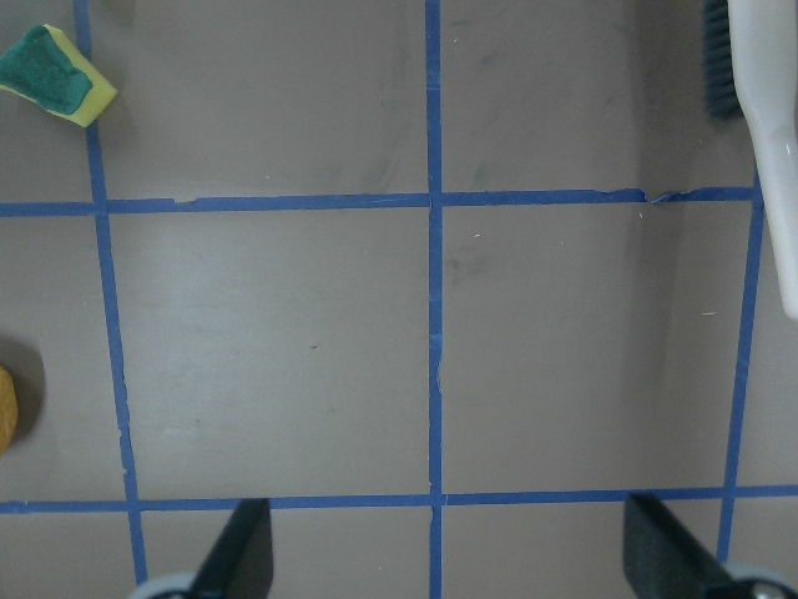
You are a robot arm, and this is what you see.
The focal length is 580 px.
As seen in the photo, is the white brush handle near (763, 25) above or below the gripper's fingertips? above
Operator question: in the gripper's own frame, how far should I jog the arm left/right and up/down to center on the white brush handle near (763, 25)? 20.9 centimetres right, 20.8 centimetres up
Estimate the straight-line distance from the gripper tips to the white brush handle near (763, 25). ~36.1 centimetres
